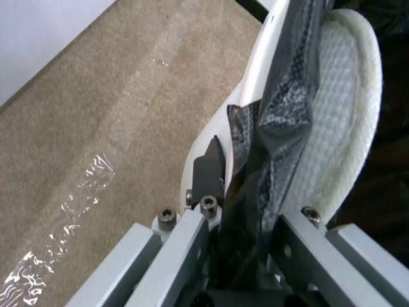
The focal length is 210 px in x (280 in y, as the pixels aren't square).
<question>Estimate how far the spot at (330, 49) lies from the spot at (136, 96) in the physical scene. Use inches. Roughly is fine.</question>
<answer>19 in</answer>
<question>Say whether the spot at (279, 253) is located less than 1.5 in from the camera that shot this. Answer yes or no.</question>
<answer>no</answer>
<question>Checking: how far is the spot at (74, 76) from the spot at (46, 251)? Use inches. Roughly is fine.</question>
<answer>11 in</answer>
<question>Please report the distance between the lens and the spot at (46, 251). Use inches. Roughly is fine.</question>
<answer>13 in</answer>
<question>For this image, determine the depth of the spot at (330, 49). Use inches. Roughly is fine.</question>
<answer>4 in</answer>
<question>Which one's nearer, the spot at (140, 231) or the spot at (85, 126)?</question>
<answer>the spot at (140, 231)</answer>
